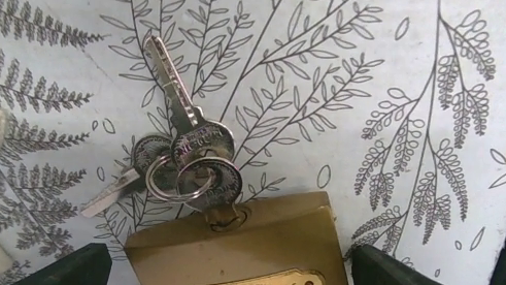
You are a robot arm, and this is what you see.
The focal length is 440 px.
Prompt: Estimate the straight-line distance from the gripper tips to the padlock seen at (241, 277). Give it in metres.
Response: 0.013 metres

